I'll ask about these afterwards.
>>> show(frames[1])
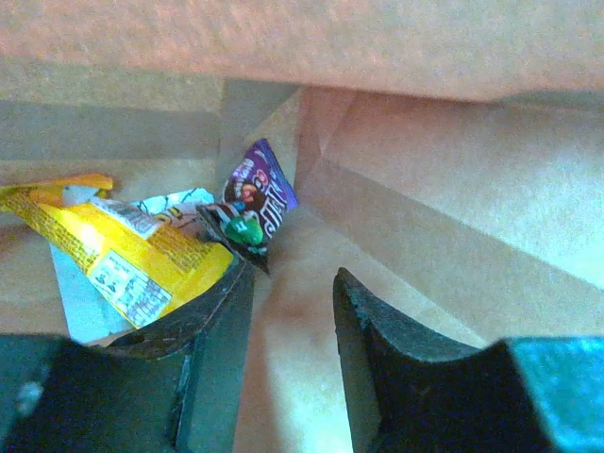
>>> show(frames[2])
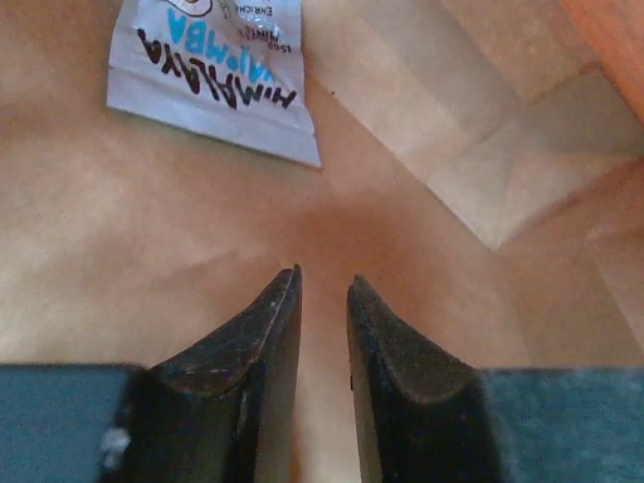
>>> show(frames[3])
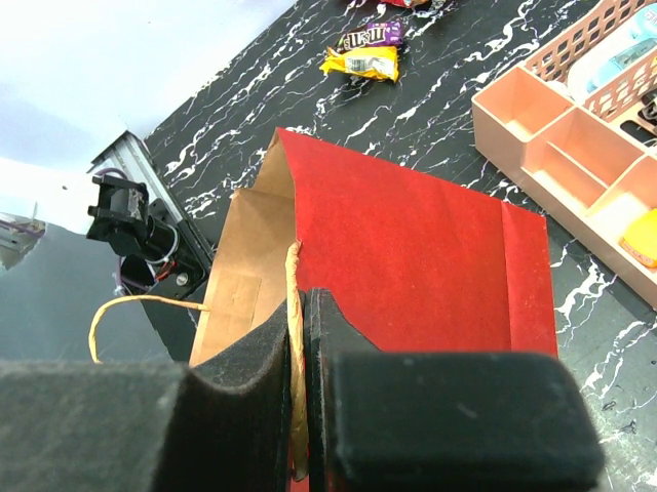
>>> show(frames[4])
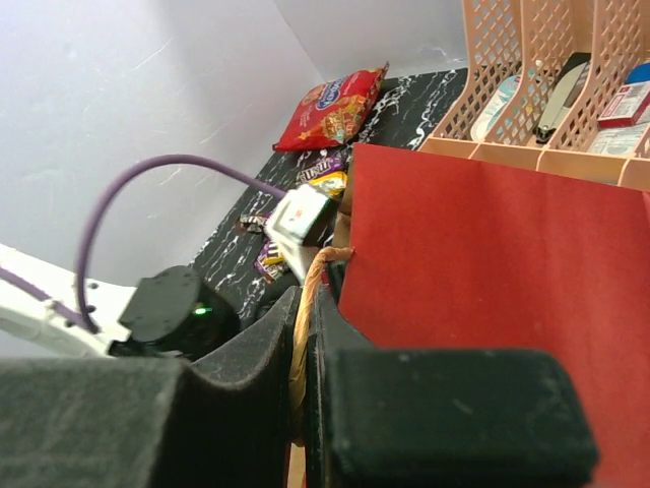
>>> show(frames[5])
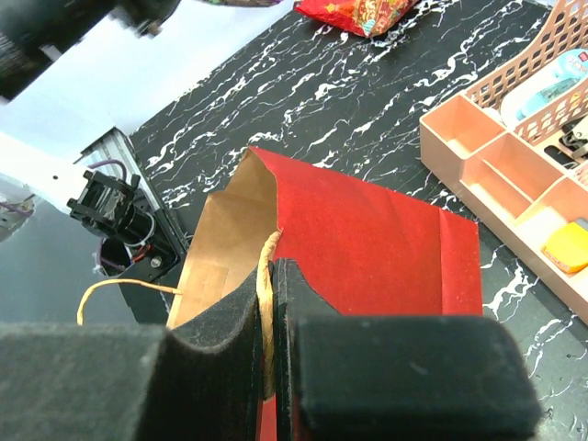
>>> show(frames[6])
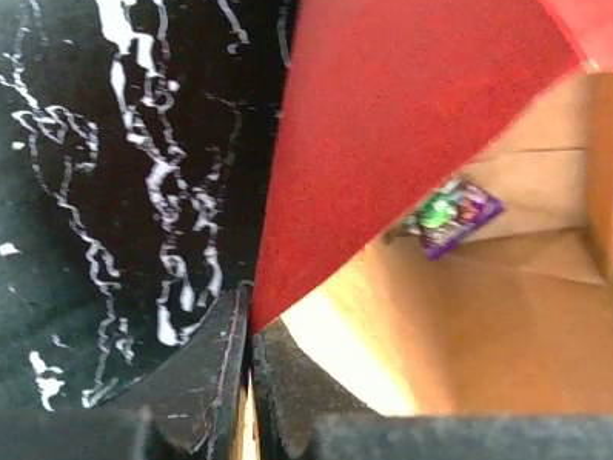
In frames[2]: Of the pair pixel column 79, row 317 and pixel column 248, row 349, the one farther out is pixel column 79, row 317.
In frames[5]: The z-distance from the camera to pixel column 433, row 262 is 31.5cm.
